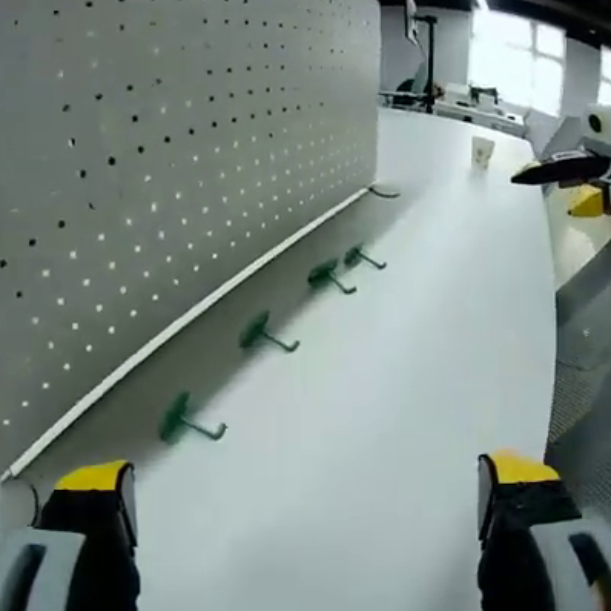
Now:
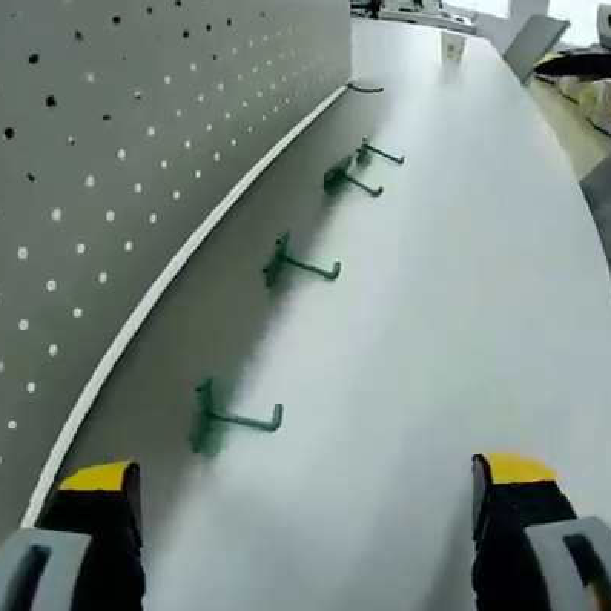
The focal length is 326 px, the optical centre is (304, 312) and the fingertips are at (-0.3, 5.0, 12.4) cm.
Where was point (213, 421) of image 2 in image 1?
[178, 423]
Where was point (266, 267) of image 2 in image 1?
[242, 333]
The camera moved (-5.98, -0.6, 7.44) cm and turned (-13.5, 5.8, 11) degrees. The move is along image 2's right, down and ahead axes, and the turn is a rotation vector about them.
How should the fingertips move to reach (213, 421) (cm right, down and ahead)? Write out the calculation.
In image 1: (178, 423)
Lens distortion: too large to triangulate
Depth by eye: about 16.6 cm
Right of the camera: about -4.9 cm
Down from the camera: about 6.0 cm
Offset = (right, down, depth) - fingertips = (-4.9, 6.0, 16.6) - (-0.3, 5.0, 12.4) = (-4.6, 1.0, 4.2) cm
Is that point where the fingertips would close? no
